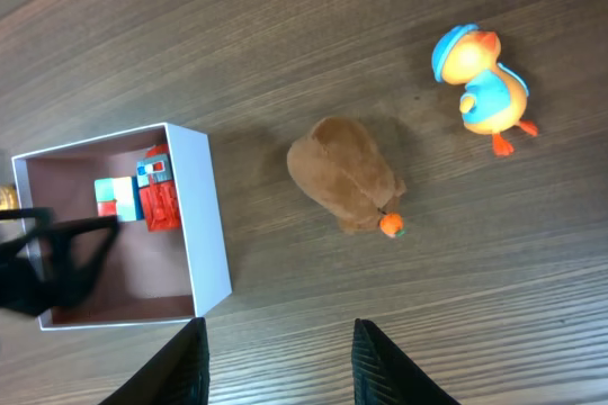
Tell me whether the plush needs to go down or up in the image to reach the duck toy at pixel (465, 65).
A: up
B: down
A
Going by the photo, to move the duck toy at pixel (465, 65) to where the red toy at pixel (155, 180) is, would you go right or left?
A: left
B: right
A
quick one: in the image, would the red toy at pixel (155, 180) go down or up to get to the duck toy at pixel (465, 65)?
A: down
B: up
B
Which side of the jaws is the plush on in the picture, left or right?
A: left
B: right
B
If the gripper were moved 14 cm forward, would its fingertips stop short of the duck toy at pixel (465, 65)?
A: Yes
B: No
A
